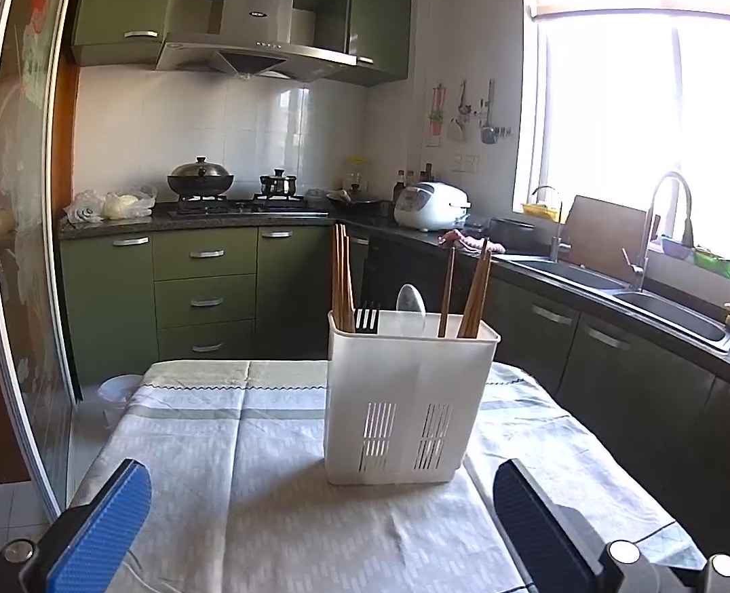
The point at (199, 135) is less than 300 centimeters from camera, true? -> yes
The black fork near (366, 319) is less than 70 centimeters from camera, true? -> yes
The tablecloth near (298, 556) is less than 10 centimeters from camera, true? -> no
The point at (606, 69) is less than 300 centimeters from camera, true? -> yes
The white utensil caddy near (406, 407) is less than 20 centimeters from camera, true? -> no
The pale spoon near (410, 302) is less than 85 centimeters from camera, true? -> yes
